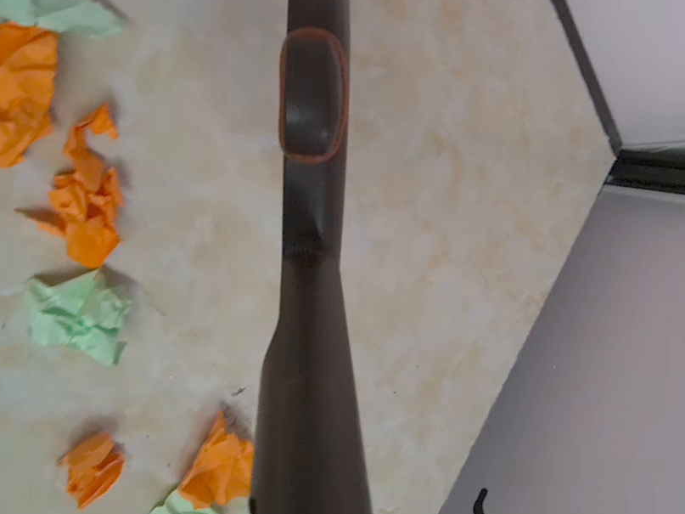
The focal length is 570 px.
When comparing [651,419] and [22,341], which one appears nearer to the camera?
[22,341]

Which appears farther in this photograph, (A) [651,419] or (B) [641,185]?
(B) [641,185]

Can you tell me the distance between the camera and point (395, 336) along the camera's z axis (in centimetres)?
44.6

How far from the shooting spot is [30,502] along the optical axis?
290 millimetres

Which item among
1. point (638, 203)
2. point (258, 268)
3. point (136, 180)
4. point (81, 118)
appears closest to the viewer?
point (81, 118)

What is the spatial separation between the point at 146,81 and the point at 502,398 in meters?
0.500

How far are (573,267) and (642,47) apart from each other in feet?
0.755

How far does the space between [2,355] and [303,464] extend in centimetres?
23.4

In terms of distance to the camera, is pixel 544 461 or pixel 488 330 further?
pixel 544 461

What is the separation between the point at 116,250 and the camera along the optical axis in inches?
11.56

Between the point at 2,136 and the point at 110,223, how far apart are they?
66 mm

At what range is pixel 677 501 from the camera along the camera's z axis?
0.503 m

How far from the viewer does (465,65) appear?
440 millimetres

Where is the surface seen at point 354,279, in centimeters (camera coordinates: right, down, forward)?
(0.7, 1.4, 40.6)

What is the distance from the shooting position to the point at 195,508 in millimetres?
340

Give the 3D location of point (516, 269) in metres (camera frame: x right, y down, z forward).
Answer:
(0.159, 0.010, 0.537)

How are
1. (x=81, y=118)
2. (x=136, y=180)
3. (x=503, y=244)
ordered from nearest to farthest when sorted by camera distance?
(x=81, y=118) → (x=136, y=180) → (x=503, y=244)

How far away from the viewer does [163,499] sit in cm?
34.2

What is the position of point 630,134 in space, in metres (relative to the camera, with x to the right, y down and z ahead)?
(0.322, -0.131, 0.656)

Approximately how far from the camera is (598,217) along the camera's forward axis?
68.3 centimetres

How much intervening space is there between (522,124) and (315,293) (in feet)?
1.373

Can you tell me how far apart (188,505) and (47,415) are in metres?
0.107

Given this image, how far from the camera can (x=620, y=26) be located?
547 millimetres
